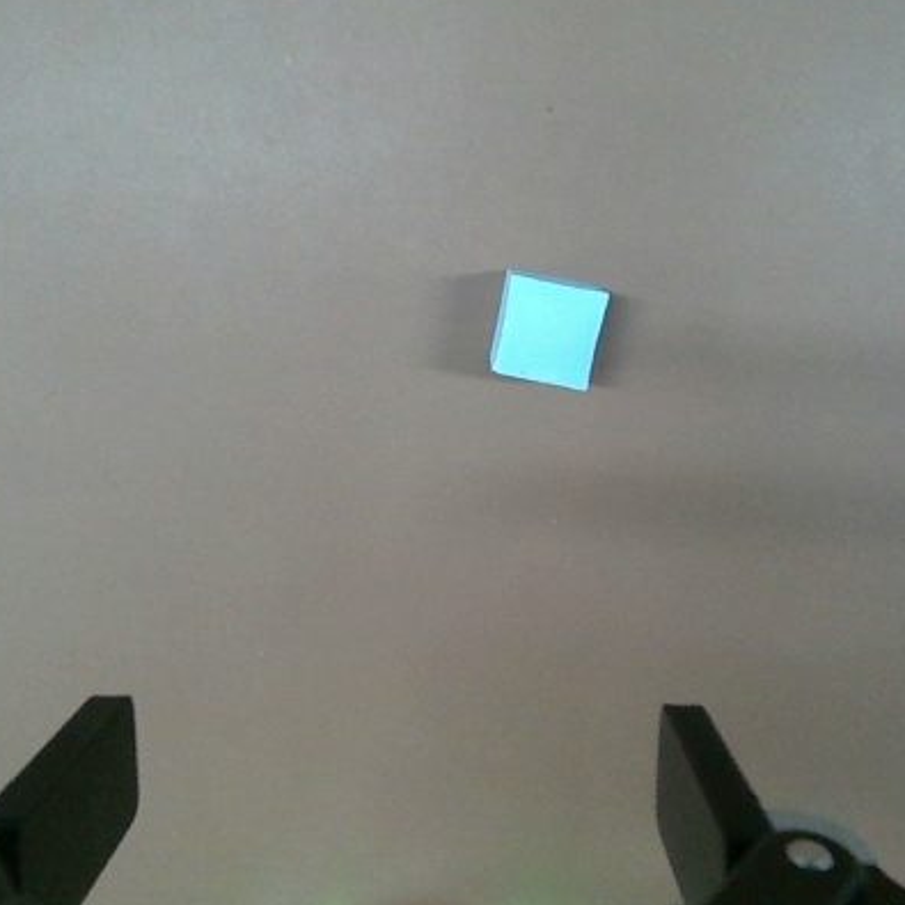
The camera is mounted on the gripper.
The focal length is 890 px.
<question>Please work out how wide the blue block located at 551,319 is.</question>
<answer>Around 0.060 m.</answer>
